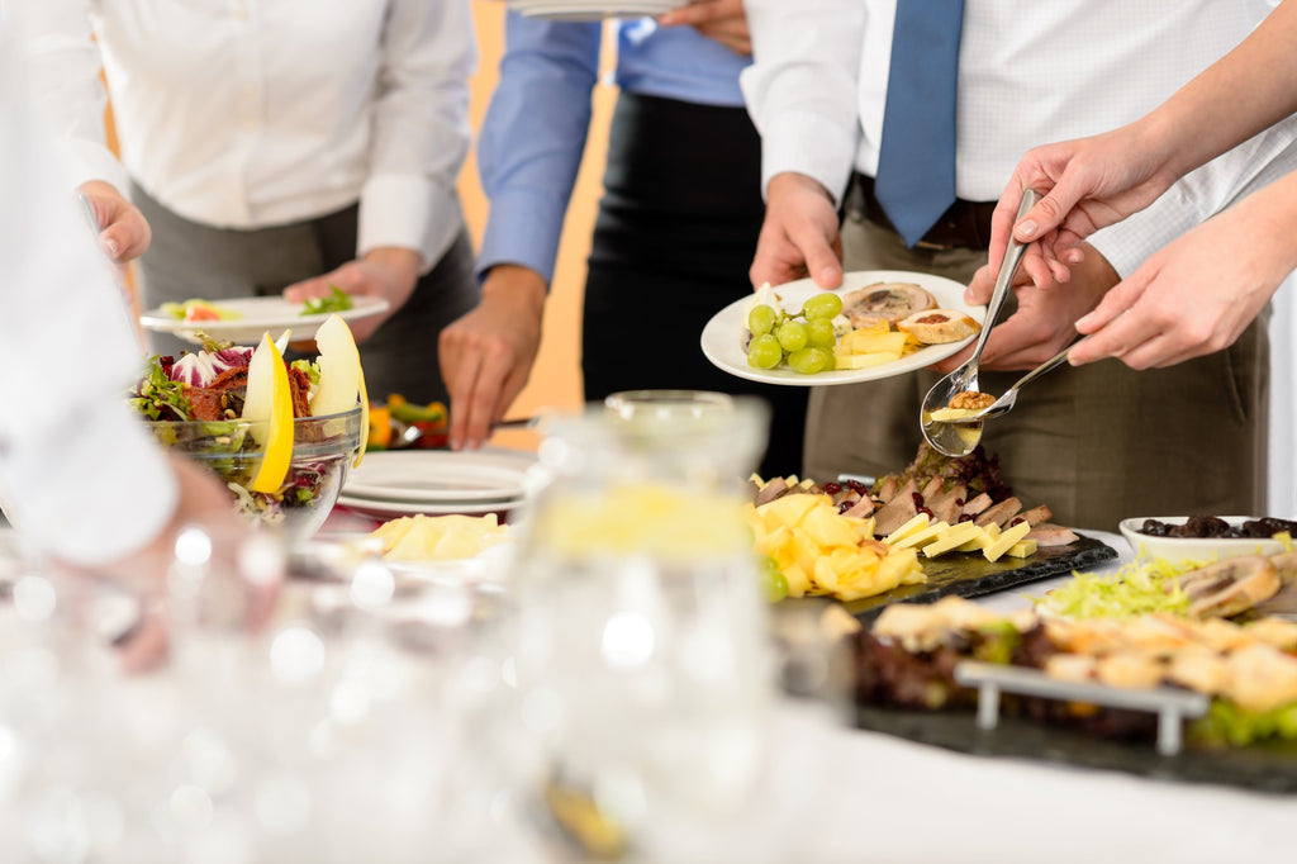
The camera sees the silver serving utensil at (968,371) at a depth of 1.76m.
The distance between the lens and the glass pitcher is 0.99m.
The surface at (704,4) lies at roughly 2.33m from the camera.
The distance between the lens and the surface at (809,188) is 2.06m.
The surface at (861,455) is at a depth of 2.14m.
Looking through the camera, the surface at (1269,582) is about 1.33m away.
